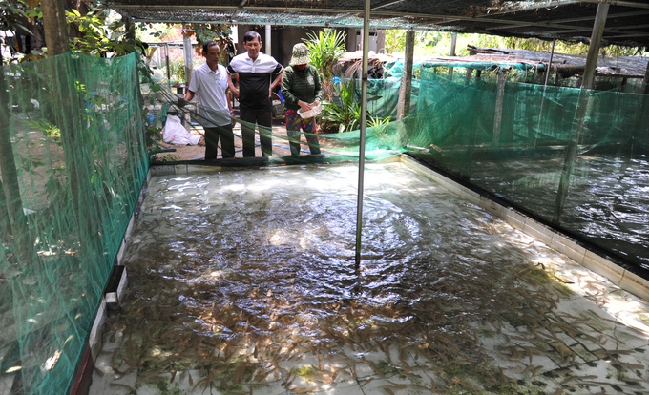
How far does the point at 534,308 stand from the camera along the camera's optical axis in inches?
114

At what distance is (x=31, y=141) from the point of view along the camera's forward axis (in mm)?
1674

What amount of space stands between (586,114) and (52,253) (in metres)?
4.20

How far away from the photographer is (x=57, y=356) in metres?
1.79

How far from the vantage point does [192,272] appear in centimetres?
325

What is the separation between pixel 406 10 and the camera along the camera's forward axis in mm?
5434

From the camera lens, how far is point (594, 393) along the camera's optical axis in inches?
84.4

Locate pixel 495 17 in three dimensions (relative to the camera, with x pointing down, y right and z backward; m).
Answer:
(-2.39, 2.28, -5.73)

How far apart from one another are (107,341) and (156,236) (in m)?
1.49

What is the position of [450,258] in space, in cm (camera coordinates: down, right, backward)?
(50, 105, -359)

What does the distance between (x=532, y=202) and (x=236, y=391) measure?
11.7 ft

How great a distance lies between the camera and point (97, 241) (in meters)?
2.61

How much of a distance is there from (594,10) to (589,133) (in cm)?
210

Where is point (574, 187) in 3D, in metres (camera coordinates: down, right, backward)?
(-0.09, 2.32, -4.02)

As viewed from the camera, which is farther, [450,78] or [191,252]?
[450,78]

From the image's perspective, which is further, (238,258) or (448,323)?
(238,258)

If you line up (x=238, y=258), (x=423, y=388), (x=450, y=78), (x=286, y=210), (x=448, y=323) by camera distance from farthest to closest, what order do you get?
(x=450, y=78) → (x=286, y=210) → (x=238, y=258) → (x=448, y=323) → (x=423, y=388)

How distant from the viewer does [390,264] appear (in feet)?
11.4

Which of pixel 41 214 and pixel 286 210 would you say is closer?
pixel 41 214

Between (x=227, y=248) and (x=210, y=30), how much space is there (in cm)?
388

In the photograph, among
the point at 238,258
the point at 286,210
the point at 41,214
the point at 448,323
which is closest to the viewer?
the point at 41,214

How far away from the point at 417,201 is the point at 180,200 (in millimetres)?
2679

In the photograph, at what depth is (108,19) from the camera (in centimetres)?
554
